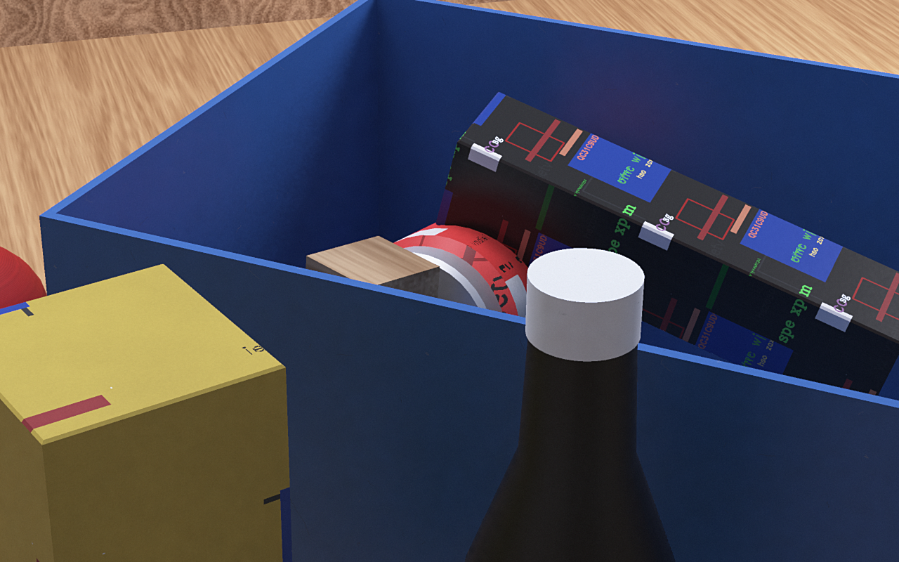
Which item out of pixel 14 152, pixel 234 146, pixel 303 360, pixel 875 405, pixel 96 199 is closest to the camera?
pixel 875 405

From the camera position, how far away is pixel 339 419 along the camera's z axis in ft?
2.102

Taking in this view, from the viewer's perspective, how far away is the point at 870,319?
0.696 metres

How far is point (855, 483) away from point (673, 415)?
0.058 meters

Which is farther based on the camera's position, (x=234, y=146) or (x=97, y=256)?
(x=234, y=146)

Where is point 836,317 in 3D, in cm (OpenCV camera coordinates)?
(14.1, 1.3, 69.6)

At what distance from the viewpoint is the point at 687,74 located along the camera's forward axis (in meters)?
0.817

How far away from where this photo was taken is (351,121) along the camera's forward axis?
2.840 feet

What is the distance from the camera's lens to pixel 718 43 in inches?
50.88

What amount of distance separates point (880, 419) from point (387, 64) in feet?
1.255

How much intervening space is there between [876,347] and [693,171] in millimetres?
165

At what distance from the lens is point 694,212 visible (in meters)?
0.721

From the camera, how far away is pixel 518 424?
61.1cm

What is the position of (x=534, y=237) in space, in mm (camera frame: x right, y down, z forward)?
(32, -17, 735)

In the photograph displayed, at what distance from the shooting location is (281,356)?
0.640 m

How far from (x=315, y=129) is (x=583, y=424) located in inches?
14.42

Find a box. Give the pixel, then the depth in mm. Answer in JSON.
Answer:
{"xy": [681, 246], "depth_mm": 707}

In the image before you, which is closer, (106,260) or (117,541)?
(117,541)
